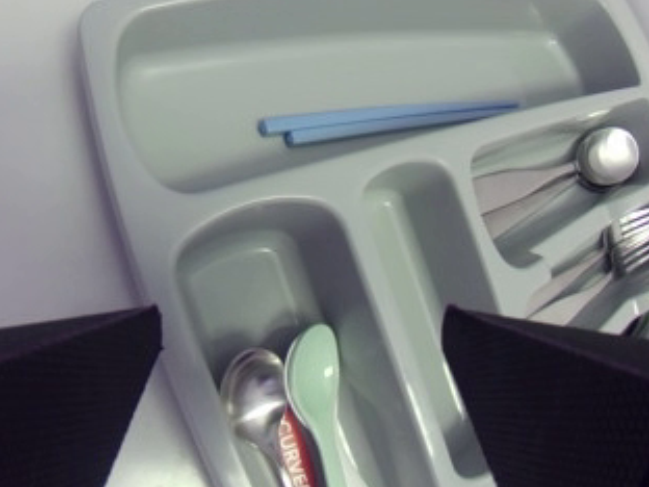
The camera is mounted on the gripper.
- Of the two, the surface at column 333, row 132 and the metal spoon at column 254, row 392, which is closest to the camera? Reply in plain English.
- The metal spoon at column 254, row 392.
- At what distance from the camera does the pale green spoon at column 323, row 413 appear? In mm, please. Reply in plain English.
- The depth is 170 mm.
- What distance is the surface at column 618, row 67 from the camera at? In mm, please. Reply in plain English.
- Its depth is about 285 mm.
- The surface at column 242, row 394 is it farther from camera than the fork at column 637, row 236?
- Nope
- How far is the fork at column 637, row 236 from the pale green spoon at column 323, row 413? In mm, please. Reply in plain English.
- My estimate is 264 mm.
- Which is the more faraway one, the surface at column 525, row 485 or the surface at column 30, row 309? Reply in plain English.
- The surface at column 30, row 309 is farther.
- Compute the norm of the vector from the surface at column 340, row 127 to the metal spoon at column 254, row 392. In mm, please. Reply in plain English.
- It comes to 116 mm.
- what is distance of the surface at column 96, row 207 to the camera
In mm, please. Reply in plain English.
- Looks like 158 mm.
